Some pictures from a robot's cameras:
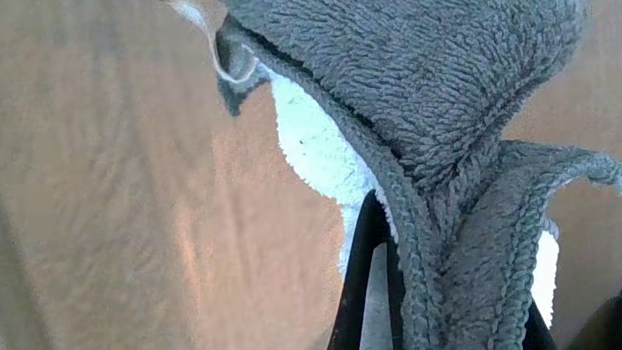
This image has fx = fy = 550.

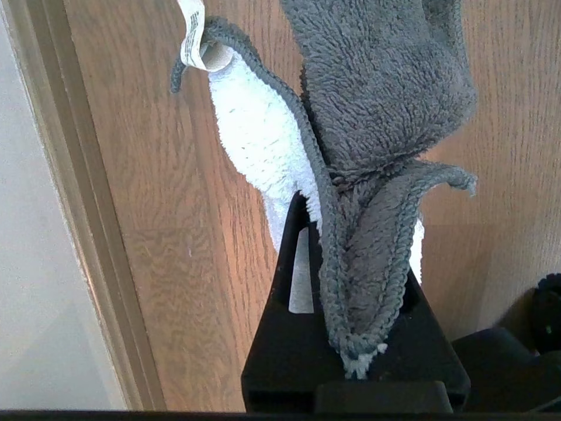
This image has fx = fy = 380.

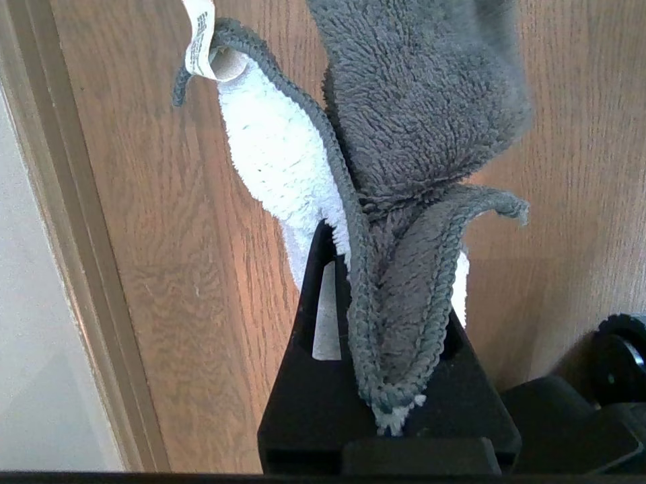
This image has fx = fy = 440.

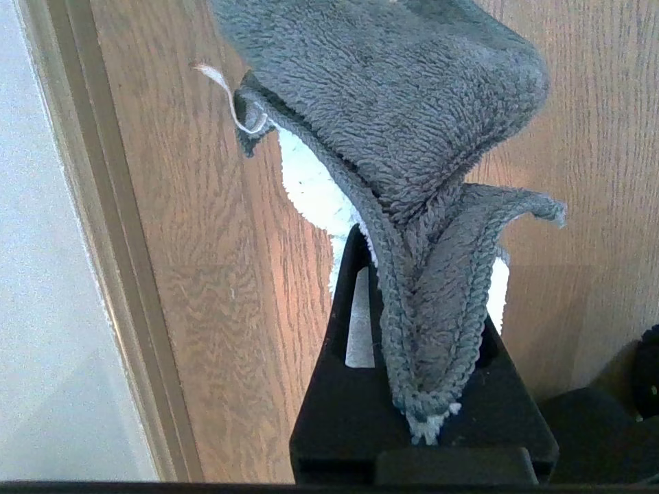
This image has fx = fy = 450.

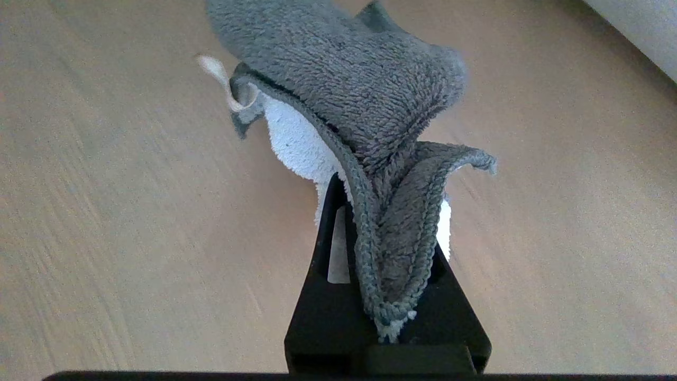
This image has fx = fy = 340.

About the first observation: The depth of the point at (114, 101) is 45.3 centimetres.
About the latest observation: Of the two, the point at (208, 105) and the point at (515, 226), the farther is the point at (515, 226).
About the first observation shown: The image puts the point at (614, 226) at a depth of 48.6 centimetres.
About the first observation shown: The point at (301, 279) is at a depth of 52.2 centimetres.
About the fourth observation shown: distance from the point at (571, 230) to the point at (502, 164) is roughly 10.5 centimetres
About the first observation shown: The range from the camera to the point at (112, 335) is 54.1 centimetres.
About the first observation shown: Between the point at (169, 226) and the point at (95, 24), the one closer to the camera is the point at (95, 24).
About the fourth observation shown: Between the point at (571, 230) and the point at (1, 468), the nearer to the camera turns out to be the point at (1, 468).
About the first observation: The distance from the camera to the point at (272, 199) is 48.7 centimetres.
